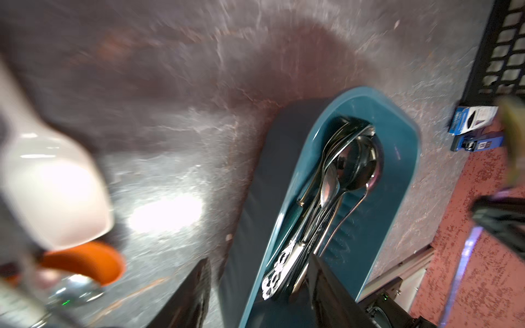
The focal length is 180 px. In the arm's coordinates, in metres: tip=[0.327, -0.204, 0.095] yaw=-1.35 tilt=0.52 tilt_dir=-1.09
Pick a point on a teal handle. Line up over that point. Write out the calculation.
Teal handle: pixel (294, 213)
Spot straight below the gripper: (215, 195)
Gap right in the picture: about 0.079 m
Gap up in the picture: about -0.035 m
Picture right, in the arm's axes = (cos(yaw), sin(yaw)) = (cos(-1.35), sin(-1.35)) = (0.219, -0.976)
Picture up, in the arm's axes = (-sin(yaw), cos(yaw)) = (0.976, 0.219)
Move = gap right * picture right + gap up * picture up = 0.079 * (0.219, -0.976) + (-0.035) * (0.976, 0.219) = (-0.017, -0.085) m
New position = tip + move = (0.327, -0.204) + (-0.017, -0.085) = (0.310, -0.289) m
Length of the move = sqrt((-0.017)^2 + (-0.085)^2) = 0.087 m
Lined up already (within 0.02 m)? 0.087 >= 0.02, so no
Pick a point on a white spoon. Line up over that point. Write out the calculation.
White spoon: pixel (53, 186)
Spot straight below the gripper: (215, 195)
Gap right in the picture: about -0.090 m
Gap up in the picture: about 0.036 m
Picture right, in the arm's axes = (cos(yaw), sin(yaw)) = (cos(-1.35), sin(-1.35)) = (0.219, -0.976)
Picture up, in the arm's axes = (-sin(yaw), cos(yaw)) = (0.976, 0.219)
Move = gap right * picture right + gap up * picture up = -0.090 * (0.219, -0.976) + 0.036 * (0.976, 0.219) = (0.015, 0.096) m
New position = tip + move = (0.327, -0.204) + (0.015, 0.096) = (0.342, -0.108) m
Length of the move = sqrt(0.015^2 + 0.096^2) = 0.097 m
Lined up already (within 0.02 m)? 0.097 >= 0.02, so no
